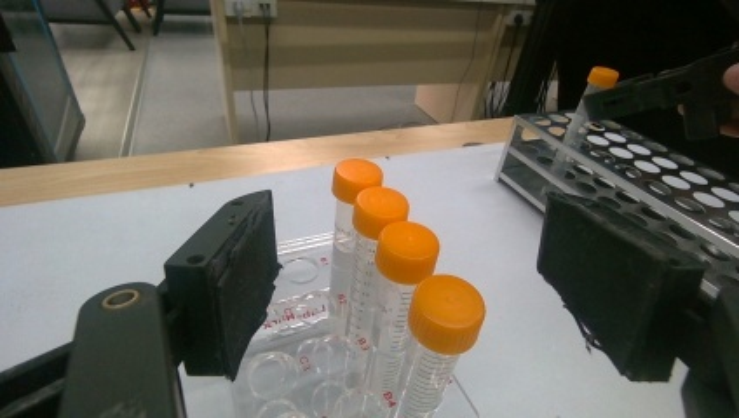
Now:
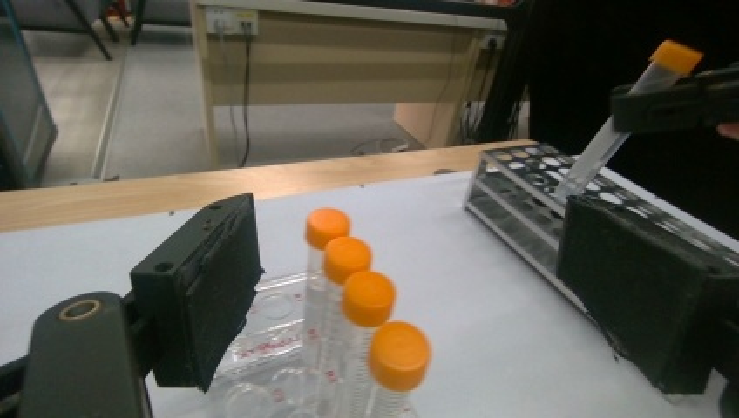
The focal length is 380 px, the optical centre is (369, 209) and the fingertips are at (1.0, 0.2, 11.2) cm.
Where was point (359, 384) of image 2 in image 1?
[395, 352]
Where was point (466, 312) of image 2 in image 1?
[502, 284]
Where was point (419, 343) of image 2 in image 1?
[470, 298]
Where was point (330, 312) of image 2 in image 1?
[361, 274]
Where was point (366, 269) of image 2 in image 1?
[403, 219]
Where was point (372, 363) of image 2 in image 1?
[413, 323]
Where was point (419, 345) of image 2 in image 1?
[471, 300]
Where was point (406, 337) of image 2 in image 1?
[455, 290]
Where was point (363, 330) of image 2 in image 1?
[401, 288]
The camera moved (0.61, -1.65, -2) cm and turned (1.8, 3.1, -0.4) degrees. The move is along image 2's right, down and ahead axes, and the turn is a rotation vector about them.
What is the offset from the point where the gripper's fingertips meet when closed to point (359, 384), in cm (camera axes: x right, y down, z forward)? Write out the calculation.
Same point in image 1: (395, 352)
Lens distortion: small
Without the rotation = (395, 352) rotated by (-1.8, -3.1, 0.4) degrees = (374, 366)
Shift in y = 366 - 384 = -18 px
Pixels from centre = 366 - 209 = 157 px
Depth = (focal length * move down - pixels from centre * move ahead) / shift = (380 * (-1.65) - 157 * (-2)) / (-18) = (-627 - (-314)) / (-18) = -313 / (-18) = 17.4 cm
Right of the camera = (x - centre x) * depth / focal length = (359 - 369) * 17.4 / 380 = -0.5 cm
Down from the camera = (y - centre y) * depth / focal length = (384 - 209) * 17.4 / 380 = 8.0 cm
Offset = (right, down, depth) - fingertips = (-0.5, 8.0, 17.4) - (1.0, 0.2, 11.2) = (-1.5, 7.8, 6.2) cm
Between the fingers? no
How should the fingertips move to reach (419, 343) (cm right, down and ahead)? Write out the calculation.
Same point in image 1: (470, 298)
Lens distortion: small
Without the rotation = (470, 298) rotated by (-1.8, -3.1, 0.4) degrees = (448, 310)
Shift in y = 310 - 343 = -33 px
Pixels from centre = 310 - 209 = 101 px
Depth = (focal length * move down - pixels from centre * move ahead) / shift = (380 * (-1.65) - 101 * (-2)) / (-33) = (-627 - (-202)) / (-33) = -425 / (-33) = 12.9 cm
Right of the camera = (x - centre x) * depth / focal length = (419 - 369) * 12.9 / 380 = 1.7 cm
Down from the camera = (y - centre y) * depth / focal length = (343 - 209) * 12.9 / 380 = 4.5 cm
Offset = (right, down, depth) - fingertips = (1.7, 4.5, 12.9) - (1.0, 0.2, 11.2) = (0.7, 4.3, 1.7) cm
Between the fingers? no
